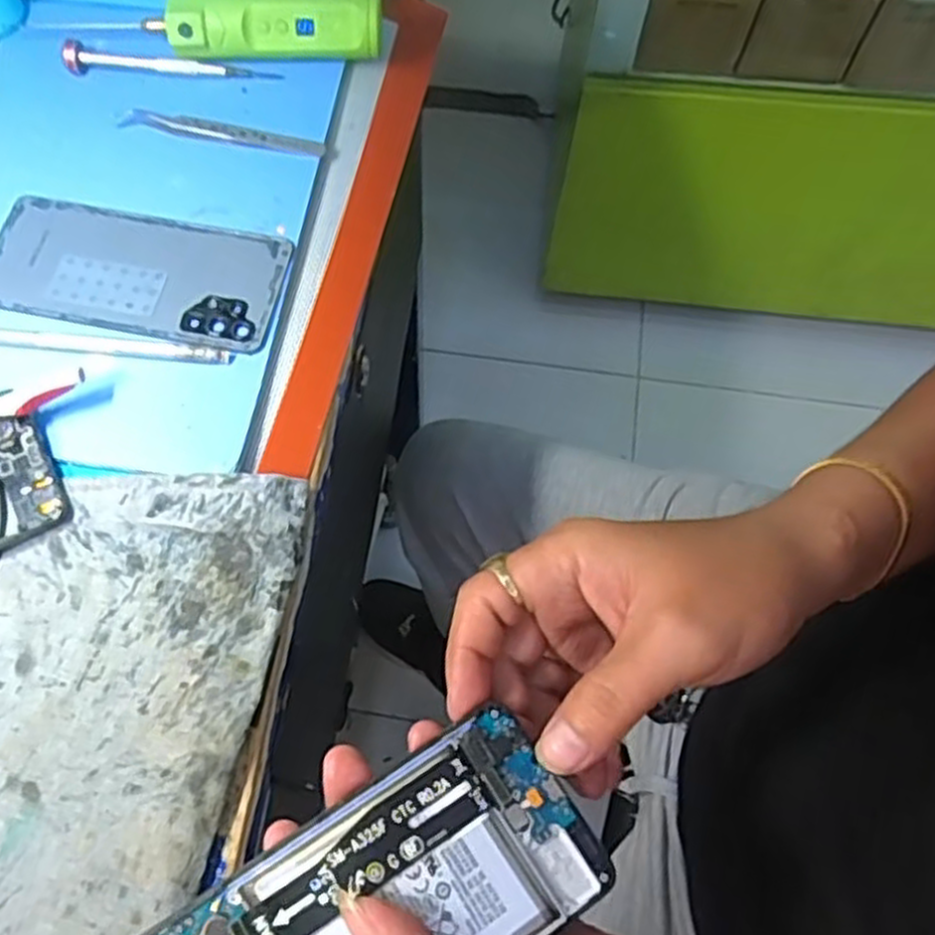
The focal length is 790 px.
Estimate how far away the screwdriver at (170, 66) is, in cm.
44.6
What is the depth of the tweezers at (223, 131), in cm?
43.2
